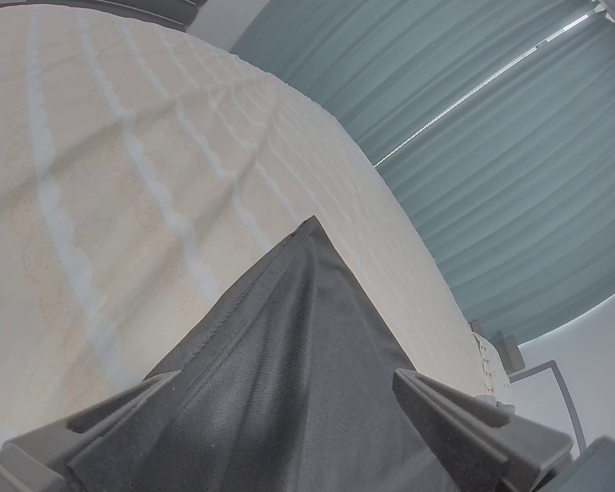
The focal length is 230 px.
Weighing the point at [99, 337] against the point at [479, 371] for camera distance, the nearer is the point at [99, 337].
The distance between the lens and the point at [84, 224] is 0.10 metres.
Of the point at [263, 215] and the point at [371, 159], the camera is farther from the point at [371, 159].
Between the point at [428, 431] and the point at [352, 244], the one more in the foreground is the point at [428, 431].
